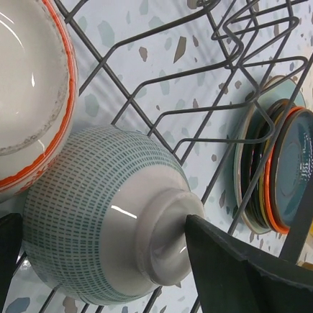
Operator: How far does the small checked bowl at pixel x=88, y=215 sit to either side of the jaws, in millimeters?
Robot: 5 millimeters left
